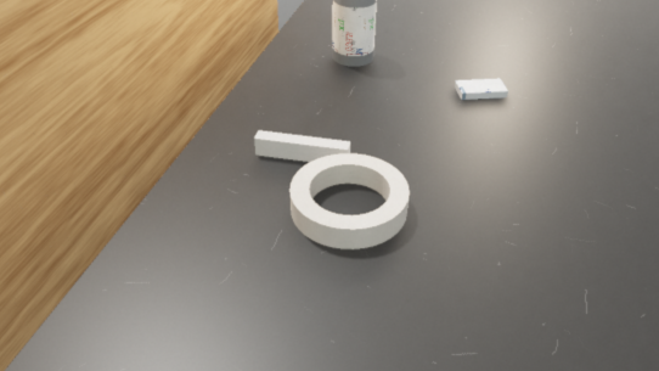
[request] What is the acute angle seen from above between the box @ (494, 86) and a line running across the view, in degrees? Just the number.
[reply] 7
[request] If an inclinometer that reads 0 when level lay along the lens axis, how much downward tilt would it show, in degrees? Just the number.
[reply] 39
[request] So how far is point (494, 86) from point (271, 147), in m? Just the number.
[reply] 0.296
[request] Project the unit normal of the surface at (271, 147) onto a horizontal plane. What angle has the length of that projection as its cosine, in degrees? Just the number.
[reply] 0
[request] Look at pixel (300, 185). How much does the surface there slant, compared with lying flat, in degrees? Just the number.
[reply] 0
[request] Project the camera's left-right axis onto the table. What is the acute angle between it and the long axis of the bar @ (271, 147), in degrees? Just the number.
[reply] 11
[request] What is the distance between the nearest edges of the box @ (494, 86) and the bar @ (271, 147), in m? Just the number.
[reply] 0.184
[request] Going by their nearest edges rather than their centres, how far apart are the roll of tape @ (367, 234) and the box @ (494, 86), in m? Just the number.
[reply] 0.190
